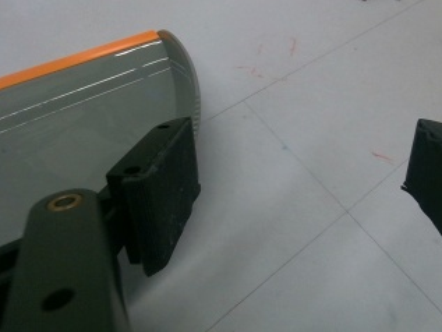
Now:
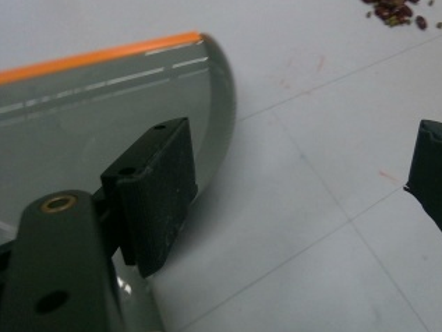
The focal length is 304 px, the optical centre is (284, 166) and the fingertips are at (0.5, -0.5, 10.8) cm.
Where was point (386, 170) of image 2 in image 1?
[380, 150]
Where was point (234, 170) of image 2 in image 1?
[211, 173]
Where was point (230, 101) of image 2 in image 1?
[195, 99]
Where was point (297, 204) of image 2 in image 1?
[286, 200]
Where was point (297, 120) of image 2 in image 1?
[275, 110]
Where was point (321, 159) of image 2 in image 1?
[306, 148]
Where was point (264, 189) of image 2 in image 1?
[246, 188]
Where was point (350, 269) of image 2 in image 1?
[355, 266]
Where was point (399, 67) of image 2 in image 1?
[378, 40]
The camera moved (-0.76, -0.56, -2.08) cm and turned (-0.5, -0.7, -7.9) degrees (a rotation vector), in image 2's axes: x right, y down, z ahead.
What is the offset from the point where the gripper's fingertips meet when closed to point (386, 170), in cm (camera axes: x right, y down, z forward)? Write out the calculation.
In image 1: (380, 150)
Lens distortion: small
Without the rotation = (380, 150) rotated by (0.5, 0.7, 7.9) degrees = (386, 161)
Shift in y = 161 − 170 = -9 px, too small to triangulate
Estimated depth ≈ 19.8 cm
Right of the camera = (x − centre x) × depth ÷ focal length = (386 − 284) × 19.8 ÷ 304 = 6.6 cm
Down from the camera = (y − centre y) × depth ÷ focal length = (170 − 166) × 19.8 ÷ 304 = 0.3 cm
Offset = (right, down, depth) − fingertips = (6.6, 0.3, 19.8) − (0.5, -0.5, 10.8) = (6.1, 0.8, 9.0) cm
Would closing now pinch that exact spot? no
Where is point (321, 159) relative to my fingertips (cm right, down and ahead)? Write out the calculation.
In image 1: (306, 148)
Lens distortion: small
Without the rotation = (306, 148) rotated by (0.5, 0.7, 7.9) degrees = (312, 149)
Shift in y = 149 − 159 = -10 px
Pixels from centre = 149 − 166 = -17 px
Depth = (focal length × move down − pixels from centre × move ahead) ÷ shift = (304 × (-0.56) − (-17) × (-2.08)) ÷ (-10) = (-170.24 − 35.36) ÷ (-10) = -205.6 ÷ (-10) = 20.6 cm
Right of the camera = (x − centre x) × depth ÷ focal length = (321 − 284) × 20.6 ÷ 304 = 2.5 cm
Down from the camera = (y − centre y) × depth ÷ focal length = (159 − 166) × 20.6 ÷ 304 = -0.5 cm
Offset = (right, down, depth) − fingertips = (2.5, -0.5, 20.6) − (0.5, -0.5, 10.8) = (2.0, 0.0, 9.8) cm
Would closing now pinch that exact spot? no
